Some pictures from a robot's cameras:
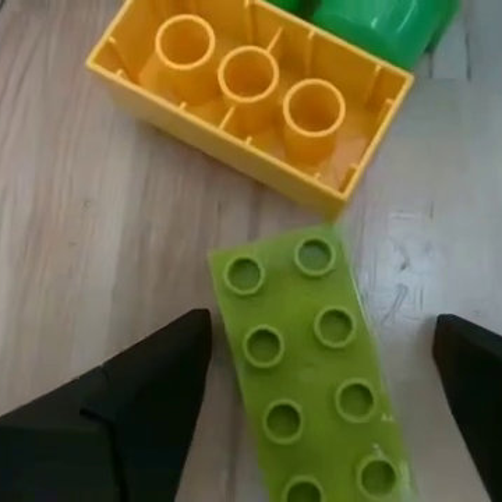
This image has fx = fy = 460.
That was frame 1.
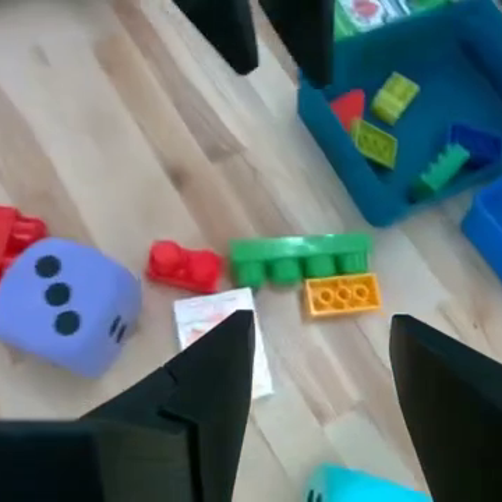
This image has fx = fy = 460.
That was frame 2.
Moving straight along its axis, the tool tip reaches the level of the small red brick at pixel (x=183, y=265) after 0.25 meters.
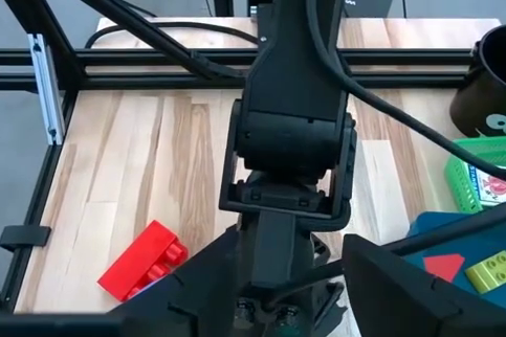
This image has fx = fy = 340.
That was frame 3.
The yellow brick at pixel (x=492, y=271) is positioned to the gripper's right.
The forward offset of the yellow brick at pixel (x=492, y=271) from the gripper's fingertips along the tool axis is 0.25 meters.
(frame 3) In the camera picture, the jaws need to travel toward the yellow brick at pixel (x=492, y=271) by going down.
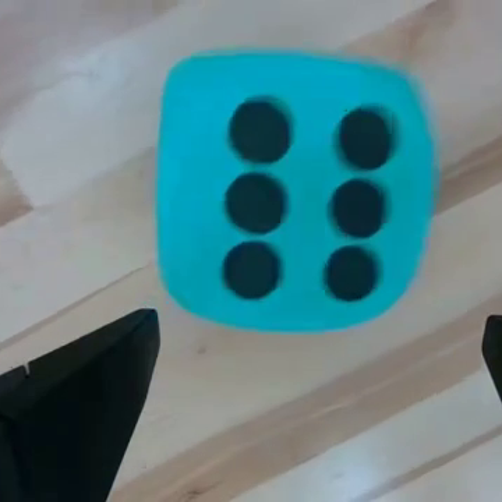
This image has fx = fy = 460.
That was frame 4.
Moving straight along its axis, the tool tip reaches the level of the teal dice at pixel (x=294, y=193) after 0.03 meters.
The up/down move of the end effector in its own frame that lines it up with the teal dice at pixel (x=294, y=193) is 0.03 meters up.
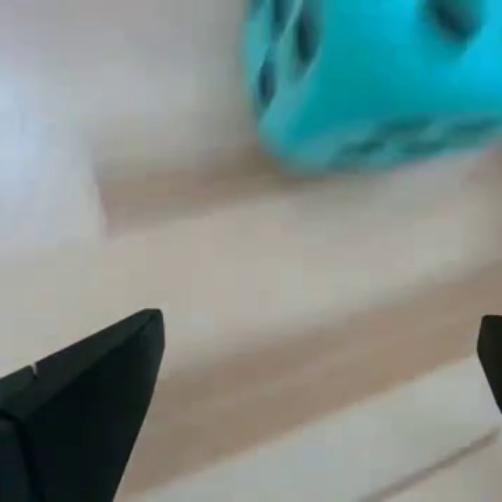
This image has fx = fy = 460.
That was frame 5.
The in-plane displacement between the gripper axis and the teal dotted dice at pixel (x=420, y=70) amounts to 0.02 meters to the right and 0.06 meters up.
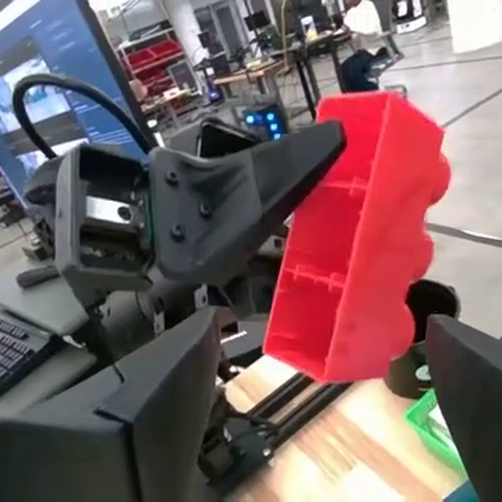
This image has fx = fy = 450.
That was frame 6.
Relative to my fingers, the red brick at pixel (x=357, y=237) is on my right.
